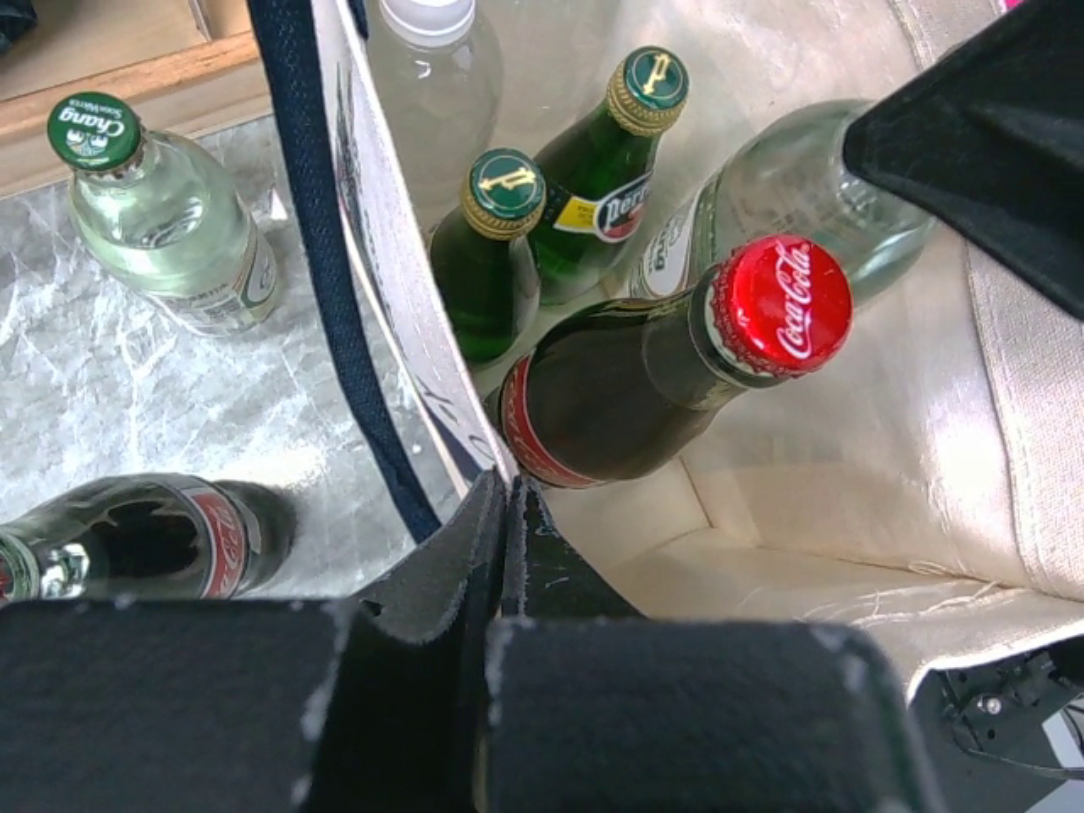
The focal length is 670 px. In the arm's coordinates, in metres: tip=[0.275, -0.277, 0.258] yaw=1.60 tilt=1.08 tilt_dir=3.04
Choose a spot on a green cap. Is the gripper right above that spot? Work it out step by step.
Green cap: at (92, 127)
Going straight down, the gripper lands at: (433, 516)
Offset right in the picture ≈ -0.127 m
Offset up in the picture ≈ 0.116 m
Picture right, in the arm's axes = (cos(yaw), sin(yaw)) = (cos(1.60), sin(1.60)) = (-0.029, 1.000)
Picture up, in the arm's axes = (-sin(yaw), cos(yaw)) = (-1.000, -0.029)
Move = offset right × picture right + offset up × picture up = -0.127 × (-0.029, 1.000) + 0.116 × (-1.000, -0.029) = (-0.112, -0.130) m
New position = tip + move = (0.275, -0.277) + (-0.112, -0.130) = (0.163, -0.407) m
Length of the move = √((-0.112)² + (-0.130)²) = 0.172 m
Lined up (within 0.02 m)? 0.172 ≥ 0.02, so no
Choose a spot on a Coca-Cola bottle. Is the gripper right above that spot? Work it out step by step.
Coca-Cola bottle: at (627, 380)
Going straight down, the gripper lands at: (433, 516)
Offset right in the picture ≈ 0.032 m
Offset up in the picture ≈ 0.029 m
Picture right, in the arm's axes = (cos(yaw), sin(yaw)) = (cos(1.60), sin(1.60)) = (-0.029, 1.000)
Picture up, in the arm's axes = (-sin(yaw), cos(yaw)) = (-1.000, -0.029)
Move = offset right × picture right + offset up × picture up = 0.032 × (-0.029, 1.000) + 0.029 × (-1.000, -0.029) = (-0.030, 0.031) m
New position = tip + move = (0.275, -0.277) + (-0.030, 0.031) = (0.245, -0.246) m
Length of the move = √((-0.030)² + 0.031²) = 0.043 m
Lined up (within 0.02 m)? 0.043 ≥ 0.02, so no
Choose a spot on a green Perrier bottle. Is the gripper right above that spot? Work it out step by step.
Green Perrier bottle: at (597, 165)
Going straight down, the gripper lands at: (433, 516)
Offset right in the picture ≈ 0.050 m
Offset up in the picture ≈ 0.142 m
Picture right, in the arm's axes = (cos(yaw), sin(yaw)) = (cos(1.60), sin(1.60)) = (-0.029, 1.000)
Picture up, in the arm's axes = (-sin(yaw), cos(yaw)) = (-1.000, -0.029)
Move = offset right × picture right + offset up × picture up = 0.050 × (-0.029, 1.000) + 0.142 × (-1.000, -0.029) = (-0.143, 0.046) m
New position = tip + move = (0.275, -0.277) + (-0.143, 0.046) = (0.132, -0.231) m
Length of the move = √((-0.143)² + 0.046²) = 0.150 m
Lined up (within 0.02 m)? 0.150 ≥ 0.02, so no
